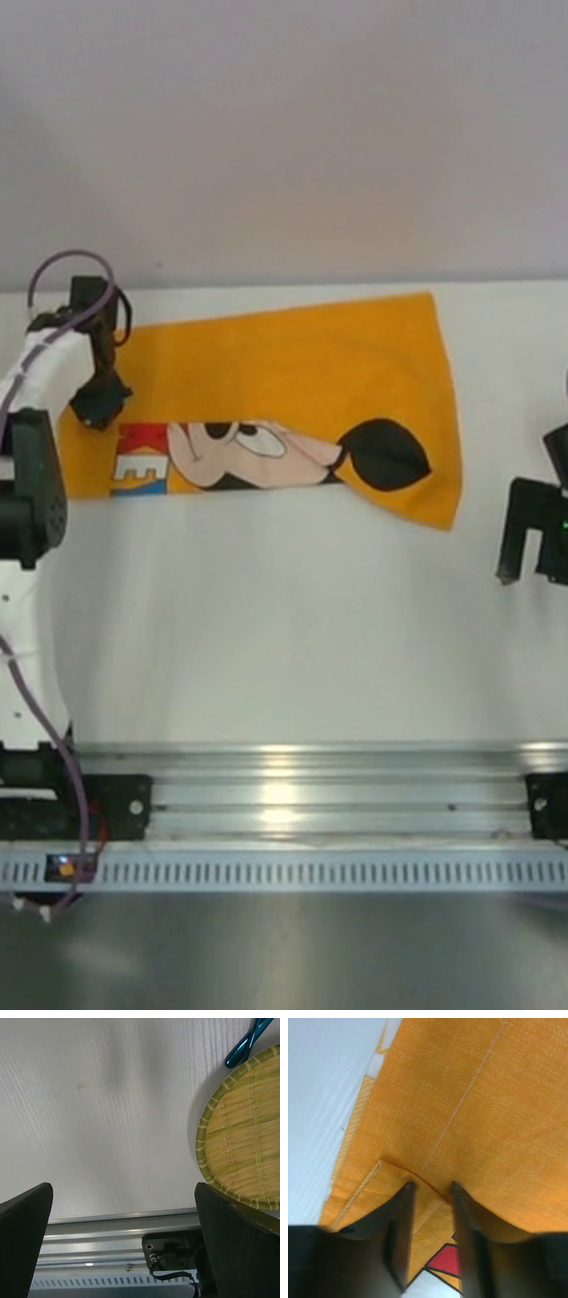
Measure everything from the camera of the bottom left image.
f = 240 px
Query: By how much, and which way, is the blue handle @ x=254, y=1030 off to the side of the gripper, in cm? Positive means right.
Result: 10.9
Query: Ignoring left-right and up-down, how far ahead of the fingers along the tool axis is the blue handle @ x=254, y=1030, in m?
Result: 0.124
